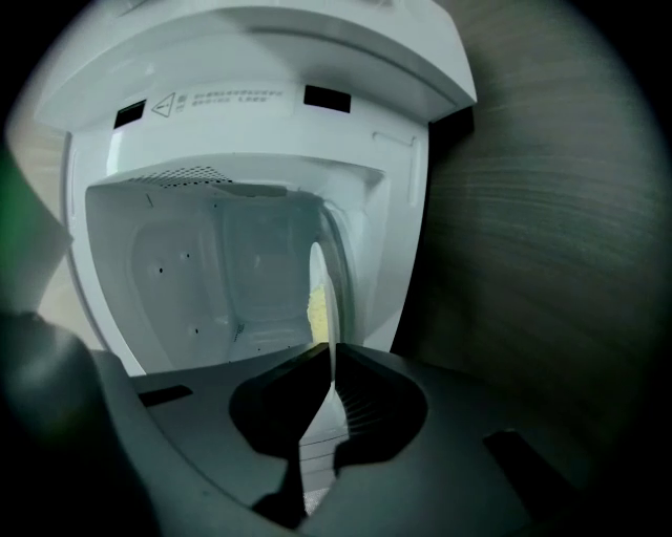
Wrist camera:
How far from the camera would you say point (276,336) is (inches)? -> 13.5
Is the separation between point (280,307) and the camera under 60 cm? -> yes
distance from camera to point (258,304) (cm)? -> 35.3
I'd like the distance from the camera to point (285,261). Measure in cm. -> 32.7
